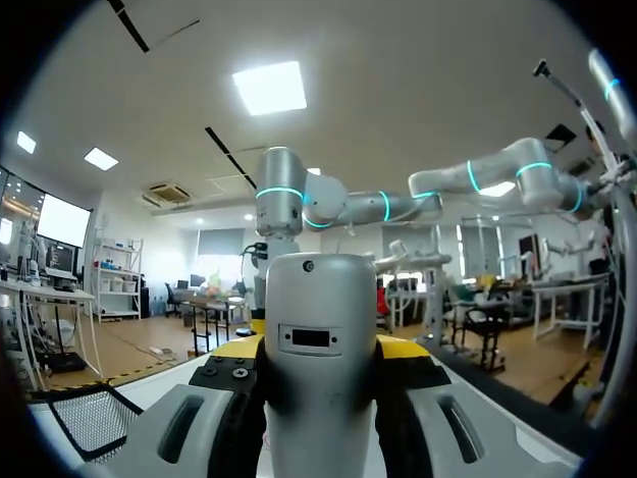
Depth-wise, the white ceiling at [422, 84] or the spot at [361, 211]: which comes first?

The spot at [361, 211]

Quick check: how far is the square white light panel at [271, 86] from the white ceiling at [422, 84]? No need to be exact.

Approx. 5 ft

Check which of the spot at [342, 154] and the square white light panel at [271, 86] is farther from the camera.

The spot at [342, 154]

How much distance separates the camera from the spot at [463, 324]? No need to be exact.

Approx. 7 ft

does the spot at [160, 274] sit further than 8.3 ft away from the lens
(yes/no)

Yes

Compute the depth of the spot at [419, 308] in camera coordinates. No need to be exact.

Approx. 14 ft

